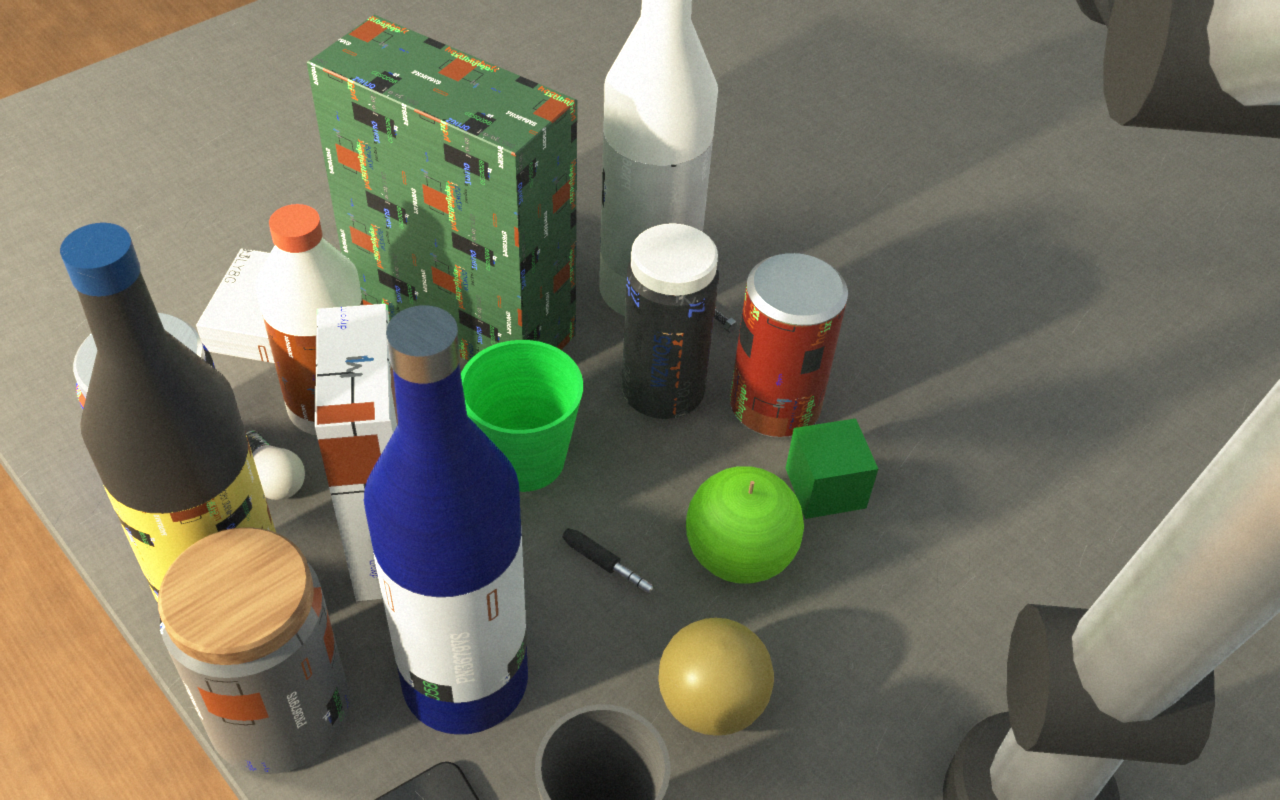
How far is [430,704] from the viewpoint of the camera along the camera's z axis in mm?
722

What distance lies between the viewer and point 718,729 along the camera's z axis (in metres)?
0.717

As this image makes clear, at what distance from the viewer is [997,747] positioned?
0.716 m

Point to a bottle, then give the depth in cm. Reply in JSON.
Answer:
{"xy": [447, 540], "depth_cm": 60.0}

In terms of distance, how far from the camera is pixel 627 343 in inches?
34.16

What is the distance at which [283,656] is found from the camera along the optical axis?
2.102 ft

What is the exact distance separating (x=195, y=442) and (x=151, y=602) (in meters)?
0.208

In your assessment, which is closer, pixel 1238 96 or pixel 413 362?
pixel 1238 96

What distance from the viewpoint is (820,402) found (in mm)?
889

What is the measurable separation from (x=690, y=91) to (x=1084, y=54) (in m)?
0.580

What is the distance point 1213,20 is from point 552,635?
510mm

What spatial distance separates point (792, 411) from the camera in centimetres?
87.5

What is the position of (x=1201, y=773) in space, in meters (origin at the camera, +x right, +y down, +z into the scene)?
(0.330, 0.219, 0.749)

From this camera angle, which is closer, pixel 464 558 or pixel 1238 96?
pixel 1238 96

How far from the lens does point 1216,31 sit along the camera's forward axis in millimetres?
447

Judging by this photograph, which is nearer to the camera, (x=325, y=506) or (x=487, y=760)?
(x=487, y=760)

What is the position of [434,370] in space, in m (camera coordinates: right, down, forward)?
(-0.087, -0.012, 0.540)

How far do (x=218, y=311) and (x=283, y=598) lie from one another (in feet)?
1.131
